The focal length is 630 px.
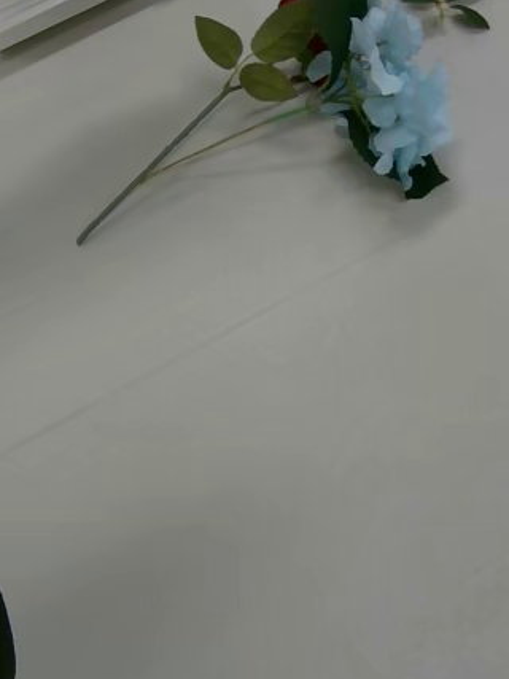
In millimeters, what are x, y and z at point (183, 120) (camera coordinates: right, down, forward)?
(-71, -220, 614)

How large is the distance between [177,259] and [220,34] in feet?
0.780

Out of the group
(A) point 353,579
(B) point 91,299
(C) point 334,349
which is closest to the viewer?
(A) point 353,579

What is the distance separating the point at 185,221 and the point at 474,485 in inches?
12.69

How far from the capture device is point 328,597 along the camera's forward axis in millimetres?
405

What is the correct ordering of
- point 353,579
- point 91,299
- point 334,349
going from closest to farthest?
point 353,579 → point 334,349 → point 91,299

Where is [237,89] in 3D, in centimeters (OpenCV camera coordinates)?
(-1.7, -25.5, 62.2)

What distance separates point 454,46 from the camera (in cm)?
59.0

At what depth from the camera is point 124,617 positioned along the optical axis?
0.423m

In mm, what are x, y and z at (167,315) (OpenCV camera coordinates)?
(-71, -20, 517)

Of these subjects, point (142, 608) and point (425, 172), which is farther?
point (425, 172)

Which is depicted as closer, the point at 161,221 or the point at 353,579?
the point at 353,579

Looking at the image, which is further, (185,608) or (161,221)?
(161,221)

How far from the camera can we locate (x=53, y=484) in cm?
47.3

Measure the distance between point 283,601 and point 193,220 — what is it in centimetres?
32.0

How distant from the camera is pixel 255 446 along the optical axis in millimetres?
456

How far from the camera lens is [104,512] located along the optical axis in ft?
1.497

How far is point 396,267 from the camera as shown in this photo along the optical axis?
1.628ft

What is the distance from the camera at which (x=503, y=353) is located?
45.0 centimetres

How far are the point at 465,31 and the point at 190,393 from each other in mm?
451

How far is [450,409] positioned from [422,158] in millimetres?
216

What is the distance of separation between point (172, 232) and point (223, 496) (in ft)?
0.779

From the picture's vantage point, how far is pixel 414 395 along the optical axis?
1.473 feet
